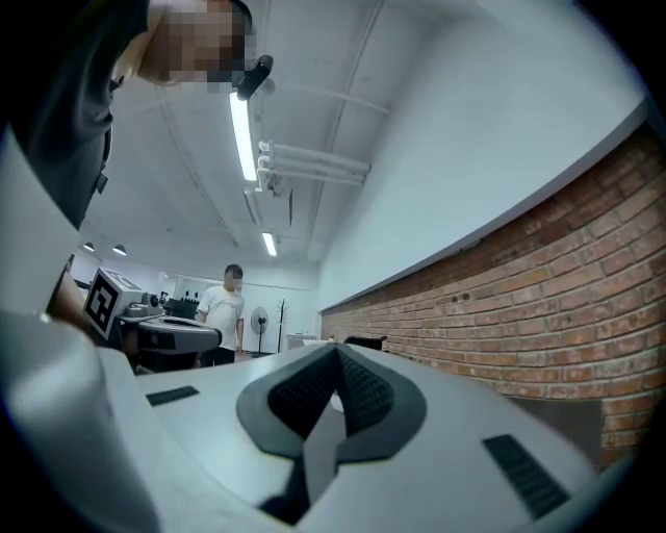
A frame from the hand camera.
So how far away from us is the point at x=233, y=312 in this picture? ~1475 mm.
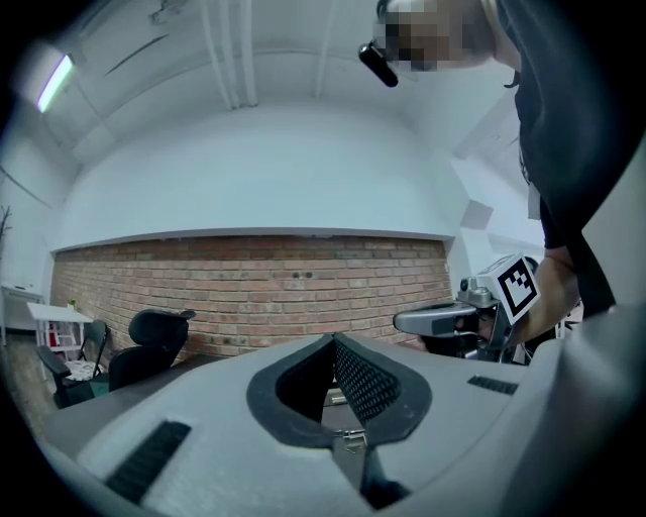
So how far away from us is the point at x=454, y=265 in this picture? ~939 mm.
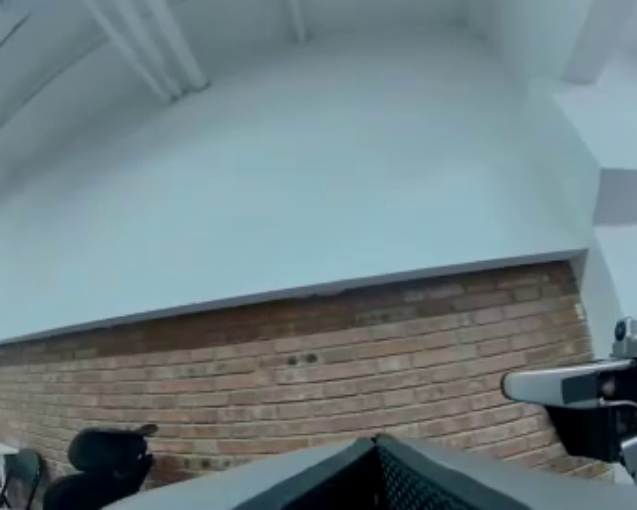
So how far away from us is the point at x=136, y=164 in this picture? ~1388 mm.
